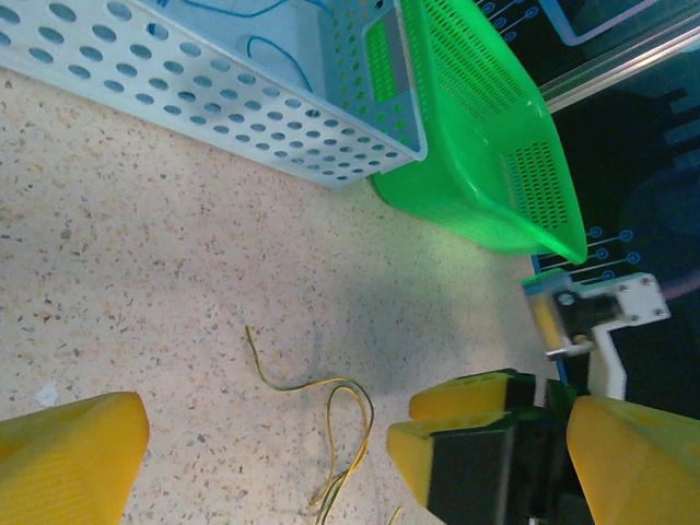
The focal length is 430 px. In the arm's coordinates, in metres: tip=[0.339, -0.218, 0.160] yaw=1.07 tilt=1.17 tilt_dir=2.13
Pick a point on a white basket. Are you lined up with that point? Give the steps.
White basket: at (123, 55)
Spot straight below the gripper: (98, 440)
Error right in the picture: about -0.048 m (as if seen from straight overhead; perspective puts the point's pixel right of the landing spot)
Error up in the picture: about 0.153 m
Picture right, in the arm's axes = (cos(yaw), sin(yaw)) = (cos(1.07), sin(1.07)) = (0.480, 0.877)
Picture up, in the arm's axes = (-sin(yaw), cos(yaw)) = (-0.877, 0.480)
Move = error right * picture right + error up * picture up = -0.048 * (0.480, 0.877) + 0.153 * (-0.877, 0.480) = (-0.157, 0.031) m
New position = tip + move = (0.339, -0.218) + (-0.157, 0.031) = (0.182, -0.187) m
Distance to move = sqrt((-0.157)^2 + 0.031^2) = 0.160 m
Lined up (within 0.02 m)? 0.160 >= 0.02, so no
